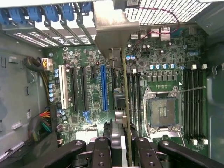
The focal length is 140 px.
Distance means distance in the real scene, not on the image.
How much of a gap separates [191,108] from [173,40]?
140mm

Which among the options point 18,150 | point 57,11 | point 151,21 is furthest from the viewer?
point 151,21

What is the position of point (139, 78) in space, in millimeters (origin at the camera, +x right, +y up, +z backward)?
(54, 13, -274)

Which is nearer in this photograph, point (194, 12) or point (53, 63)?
point (194, 12)

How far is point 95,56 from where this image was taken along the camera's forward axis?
0.278m

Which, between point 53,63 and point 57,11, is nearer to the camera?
point 57,11

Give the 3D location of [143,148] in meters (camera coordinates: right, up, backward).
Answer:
(0.021, -0.042, -0.093)

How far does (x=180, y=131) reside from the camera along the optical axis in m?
0.279

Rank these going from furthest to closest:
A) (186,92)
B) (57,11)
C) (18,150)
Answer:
(186,92)
(18,150)
(57,11)

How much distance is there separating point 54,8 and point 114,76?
15.6 cm

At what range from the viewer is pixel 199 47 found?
0.273 m

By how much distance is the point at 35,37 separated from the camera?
20.9cm

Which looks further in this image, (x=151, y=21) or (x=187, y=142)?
(x=187, y=142)

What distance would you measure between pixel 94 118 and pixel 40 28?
0.186 m

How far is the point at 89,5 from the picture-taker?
156 mm

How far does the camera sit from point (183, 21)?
0.763ft

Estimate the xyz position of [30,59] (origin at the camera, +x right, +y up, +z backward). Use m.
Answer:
(-0.133, 0.043, -0.224)

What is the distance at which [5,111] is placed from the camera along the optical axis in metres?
0.181

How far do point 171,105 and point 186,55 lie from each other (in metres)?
0.105

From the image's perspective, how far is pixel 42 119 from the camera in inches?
9.54

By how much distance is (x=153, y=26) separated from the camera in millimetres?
240

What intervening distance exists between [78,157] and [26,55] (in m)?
0.206

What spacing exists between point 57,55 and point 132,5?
0.190 metres
